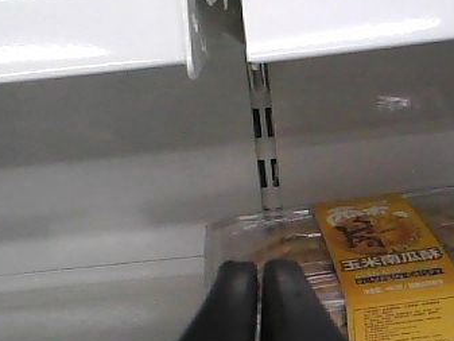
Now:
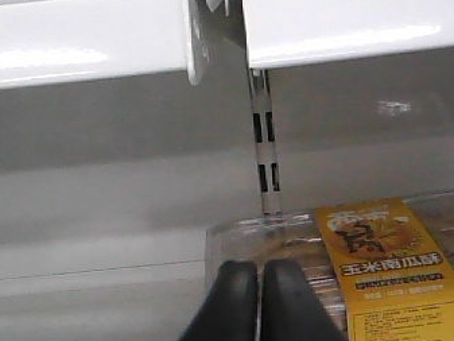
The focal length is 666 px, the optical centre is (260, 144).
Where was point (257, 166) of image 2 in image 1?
[257, 162]
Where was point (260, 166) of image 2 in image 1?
[260, 162]
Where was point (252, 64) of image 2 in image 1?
[251, 58]
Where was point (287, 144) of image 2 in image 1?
[287, 140]
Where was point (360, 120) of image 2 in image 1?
[359, 115]
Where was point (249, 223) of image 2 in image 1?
[249, 218]
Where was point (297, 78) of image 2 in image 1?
[296, 74]
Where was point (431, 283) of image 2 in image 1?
[431, 278]
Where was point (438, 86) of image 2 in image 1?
[437, 81]
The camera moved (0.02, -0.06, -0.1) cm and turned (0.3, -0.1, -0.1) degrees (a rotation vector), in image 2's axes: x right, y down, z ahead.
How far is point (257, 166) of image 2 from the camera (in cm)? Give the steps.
Match in image 1: (257, 162)
Lens distortion: small
With the camera's turn undone = (257, 162) rotated by (-0.3, 0.1, 0.1) degrees = (258, 165)
Shift in x = 258 - 257 = 1 px, too small to triangulate
Depth by eye ~ 60.2 cm
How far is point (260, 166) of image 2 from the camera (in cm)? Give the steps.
Match in image 1: (260, 162)
Lens distortion: small
With the camera's turn undone = (260, 162) rotated by (-0.3, 0.1, 0.1) degrees = (261, 165)
Shift in x = 261 - 260 = 1 px, too small to triangulate
Depth by eye ~ 60.2 cm
